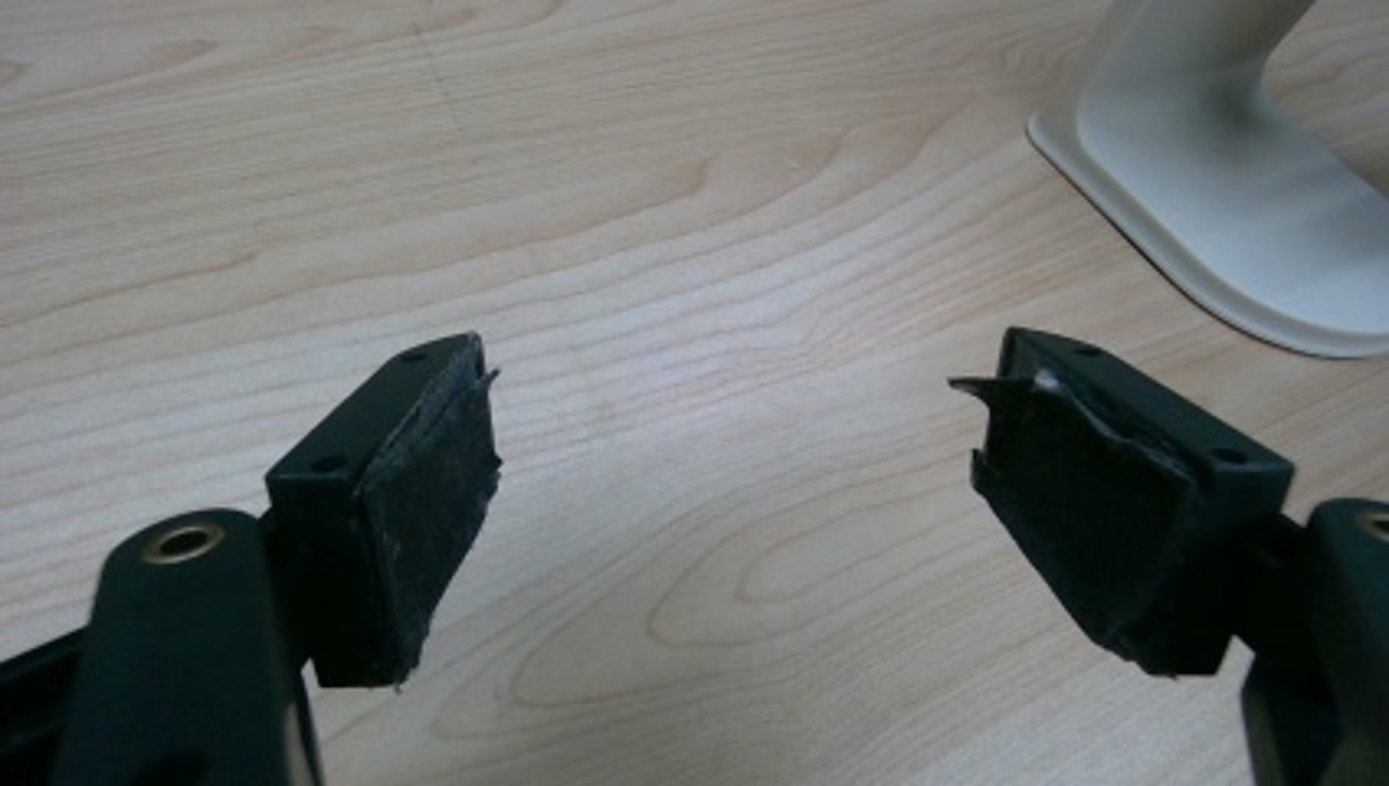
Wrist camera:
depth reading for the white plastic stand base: 25.3 cm
